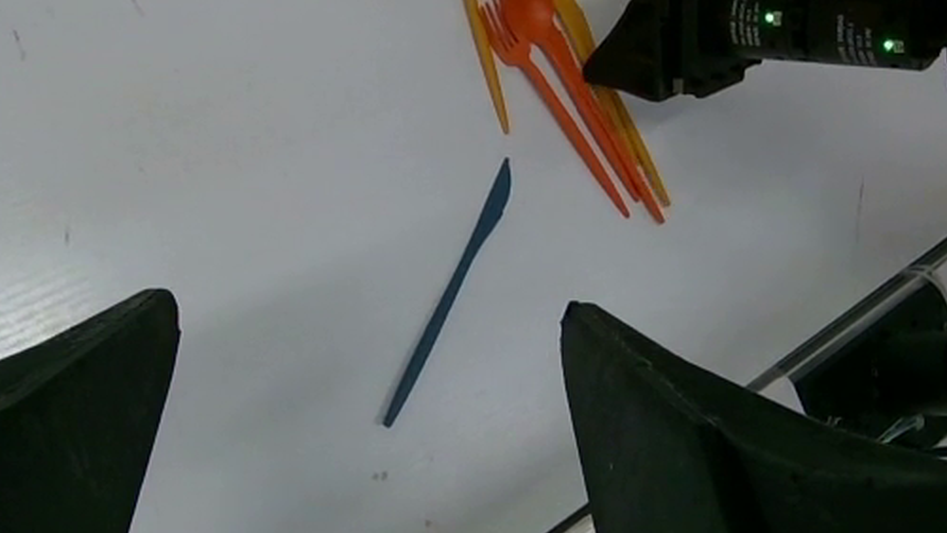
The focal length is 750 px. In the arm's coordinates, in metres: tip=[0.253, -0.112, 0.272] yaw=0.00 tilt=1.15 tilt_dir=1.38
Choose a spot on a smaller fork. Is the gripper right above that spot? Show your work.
Smaller fork: pixel (515, 53)
Spot straight below the gripper: (184, 363)
Offset right in the picture ≈ 0.199 m
Offset up in the picture ≈ 0.210 m
Picture right, in the arm's axes = (cos(yaw), sin(yaw)) = (cos(0.00), sin(0.00)) = (1.000, 0.000)
Picture up, in the arm's axes = (-sin(yaw), cos(yaw)) = (0.000, 1.000)
Move = offset right × picture right + offset up × picture up = 0.199 × (1.000, 0.000) + 0.210 × (0.000, 1.000) = (0.199, 0.210) m
New position = tip + move = (0.253, -0.112) + (0.199, 0.210) = (0.452, 0.098) m
Distance to move = √(0.199² + 0.210²) = 0.289 m
Lined up (within 0.02 m)? 0.289 ≥ 0.02, so no
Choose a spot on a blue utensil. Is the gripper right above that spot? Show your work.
Blue utensil: pixel (498, 199)
Spot straight below the gripper: (184, 363)
Offset right in the picture ≈ 0.189 m
Offset up in the picture ≈ 0.110 m
Picture right, in the arm's axes = (cos(yaw), sin(yaw)) = (cos(0.00), sin(0.00)) = (1.000, 0.000)
Picture up, in the arm's axes = (-sin(yaw), cos(yaw)) = (0.000, 1.000)
Move = offset right × picture right + offset up × picture up = 0.189 × (1.000, 0.000) + 0.110 × (0.000, 1.000) = (0.189, 0.110) m
New position = tip + move = (0.253, -0.112) + (0.189, 0.110) = (0.442, -0.002) m
Distance to move = √(0.189² + 0.110²) = 0.219 m
Lined up (within 0.02 m)? 0.219 ≥ 0.02, so no
